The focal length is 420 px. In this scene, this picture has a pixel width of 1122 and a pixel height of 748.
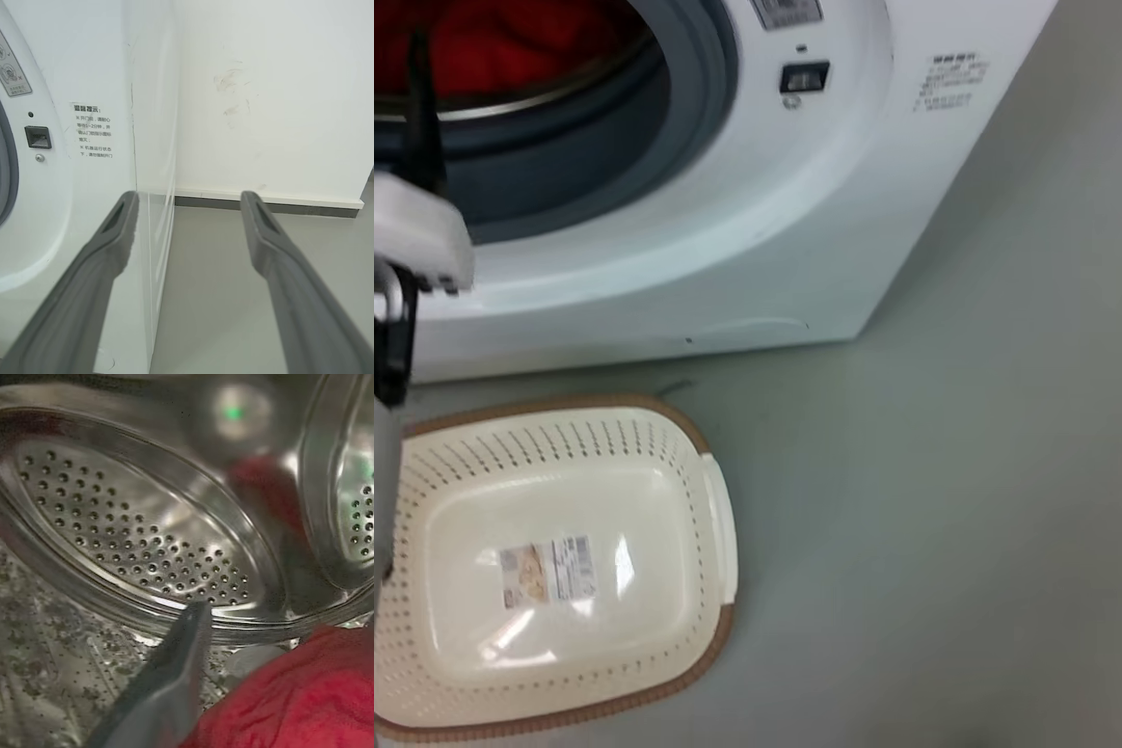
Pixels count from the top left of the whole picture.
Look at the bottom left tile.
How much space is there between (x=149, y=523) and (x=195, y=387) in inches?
5.90

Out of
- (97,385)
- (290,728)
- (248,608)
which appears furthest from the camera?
(248,608)

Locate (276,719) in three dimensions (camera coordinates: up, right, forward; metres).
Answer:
(-0.116, 0.062, 0.300)

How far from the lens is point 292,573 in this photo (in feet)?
1.637

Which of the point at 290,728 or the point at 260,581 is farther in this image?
the point at 260,581

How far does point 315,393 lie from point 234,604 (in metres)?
0.261

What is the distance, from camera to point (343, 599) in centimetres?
50.3

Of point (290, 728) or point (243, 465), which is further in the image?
point (243, 465)

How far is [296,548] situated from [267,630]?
113 mm

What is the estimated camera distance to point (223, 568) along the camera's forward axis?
50.8 centimetres

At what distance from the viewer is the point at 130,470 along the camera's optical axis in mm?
462

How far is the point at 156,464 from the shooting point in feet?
1.490

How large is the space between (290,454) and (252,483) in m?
0.050

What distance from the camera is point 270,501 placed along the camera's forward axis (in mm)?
457

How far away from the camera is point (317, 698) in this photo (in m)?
0.301

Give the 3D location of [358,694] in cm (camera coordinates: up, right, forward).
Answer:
(-10.1, 12.5, 29.5)

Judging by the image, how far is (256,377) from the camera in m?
0.401
